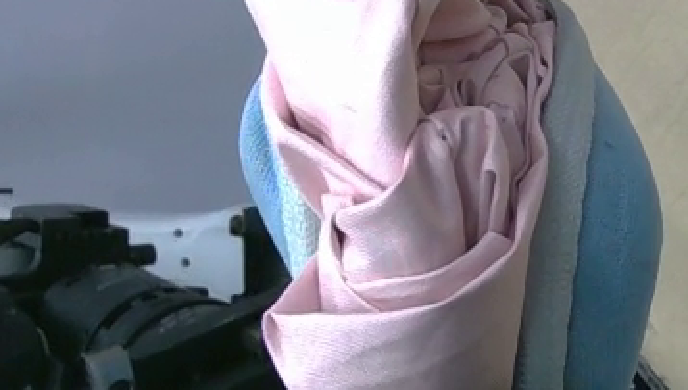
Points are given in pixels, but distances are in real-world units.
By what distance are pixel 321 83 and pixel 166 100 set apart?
70.9cm

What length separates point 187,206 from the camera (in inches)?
33.55

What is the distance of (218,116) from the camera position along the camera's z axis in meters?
0.806

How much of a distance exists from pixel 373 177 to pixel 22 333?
241 mm

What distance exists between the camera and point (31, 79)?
0.727 meters

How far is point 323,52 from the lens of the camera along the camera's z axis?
0.090 m

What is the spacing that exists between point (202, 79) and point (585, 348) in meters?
0.709

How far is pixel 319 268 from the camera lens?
0.311ft

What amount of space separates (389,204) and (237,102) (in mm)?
729

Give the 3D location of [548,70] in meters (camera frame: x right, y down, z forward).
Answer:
(0.025, -0.015, 0.098)

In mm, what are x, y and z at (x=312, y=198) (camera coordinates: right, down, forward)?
(-3, 0, 94)

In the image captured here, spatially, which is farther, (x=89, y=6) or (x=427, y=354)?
(x=89, y=6)

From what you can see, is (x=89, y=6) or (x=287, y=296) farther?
(x=89, y=6)

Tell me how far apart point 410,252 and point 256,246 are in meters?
0.431

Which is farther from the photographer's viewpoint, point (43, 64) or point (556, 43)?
point (43, 64)

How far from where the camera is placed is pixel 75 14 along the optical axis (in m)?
0.706

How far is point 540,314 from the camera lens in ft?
0.307

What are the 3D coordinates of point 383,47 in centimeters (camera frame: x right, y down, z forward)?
(0.4, -1.5, 8.6)

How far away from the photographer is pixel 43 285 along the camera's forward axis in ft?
1.172

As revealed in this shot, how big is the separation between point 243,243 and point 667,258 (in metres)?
0.247

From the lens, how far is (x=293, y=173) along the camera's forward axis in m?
0.095
